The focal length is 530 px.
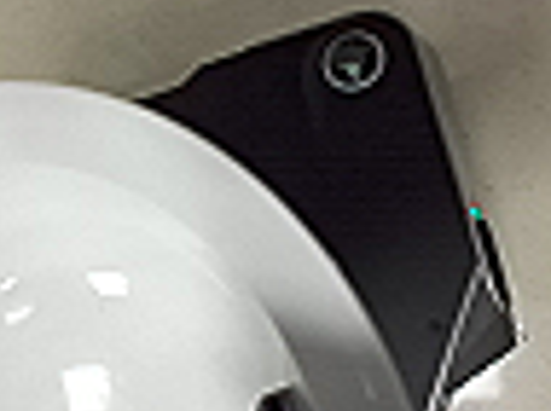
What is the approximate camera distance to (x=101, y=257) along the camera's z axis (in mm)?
177

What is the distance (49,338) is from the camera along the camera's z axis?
0.597 feet

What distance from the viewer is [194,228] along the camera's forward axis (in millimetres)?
160

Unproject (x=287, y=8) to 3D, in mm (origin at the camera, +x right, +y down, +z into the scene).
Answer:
(17, -300, 786)

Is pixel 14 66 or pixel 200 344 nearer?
pixel 200 344

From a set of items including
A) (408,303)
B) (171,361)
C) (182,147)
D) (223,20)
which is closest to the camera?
(182,147)

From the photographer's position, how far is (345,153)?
17.57 inches

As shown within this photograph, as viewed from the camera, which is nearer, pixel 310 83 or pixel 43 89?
pixel 43 89

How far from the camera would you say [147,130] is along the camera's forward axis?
14.8cm

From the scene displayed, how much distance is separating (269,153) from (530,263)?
39.1 cm

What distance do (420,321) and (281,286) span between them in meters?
0.29

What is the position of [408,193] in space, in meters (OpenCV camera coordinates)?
(0.106, -0.010, 0.426)

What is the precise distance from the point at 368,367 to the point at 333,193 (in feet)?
1.02

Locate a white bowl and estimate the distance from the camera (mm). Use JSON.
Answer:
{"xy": [31, 303], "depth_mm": 182}

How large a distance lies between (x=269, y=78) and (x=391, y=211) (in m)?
0.17

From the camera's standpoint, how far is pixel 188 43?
32.87 inches

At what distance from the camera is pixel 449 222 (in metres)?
0.41

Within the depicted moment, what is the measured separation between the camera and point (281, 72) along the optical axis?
47.8 cm
